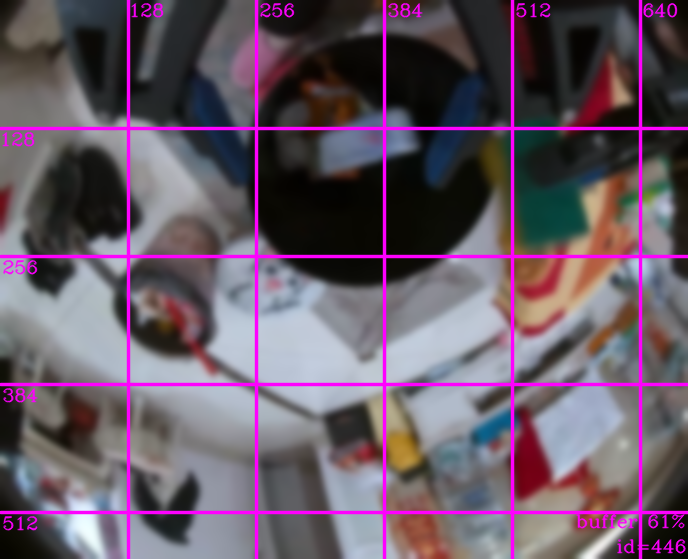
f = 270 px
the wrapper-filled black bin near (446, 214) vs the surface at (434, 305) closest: The wrapper-filled black bin near (446, 214).
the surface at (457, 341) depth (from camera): 137.8 cm.
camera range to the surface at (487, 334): 144.4 cm.
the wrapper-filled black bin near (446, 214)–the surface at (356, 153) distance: 11.0 cm.
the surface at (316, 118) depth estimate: 29.6 cm.
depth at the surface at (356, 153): 26.2 cm.
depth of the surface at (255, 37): 38.3 cm.
